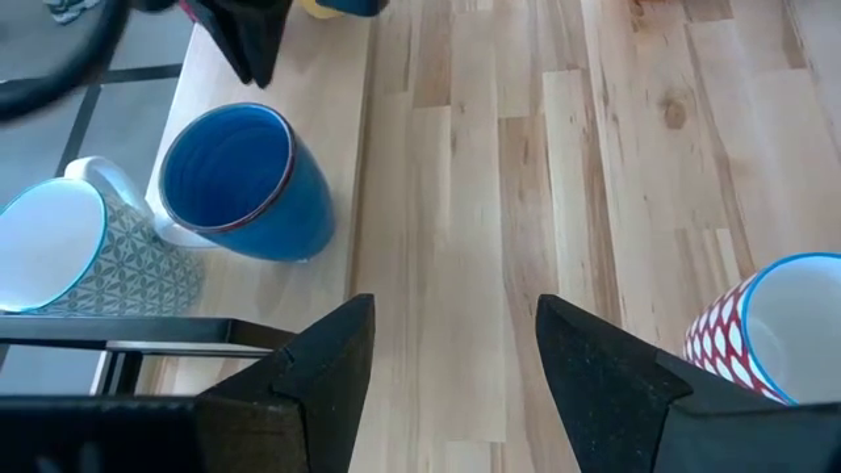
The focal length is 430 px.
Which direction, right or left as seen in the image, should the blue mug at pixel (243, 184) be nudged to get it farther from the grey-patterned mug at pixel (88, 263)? right
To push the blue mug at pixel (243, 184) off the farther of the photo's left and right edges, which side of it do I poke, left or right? left
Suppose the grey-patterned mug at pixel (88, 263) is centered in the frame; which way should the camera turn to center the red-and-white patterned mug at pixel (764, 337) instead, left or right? right
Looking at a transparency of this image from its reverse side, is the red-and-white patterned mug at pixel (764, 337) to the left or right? left
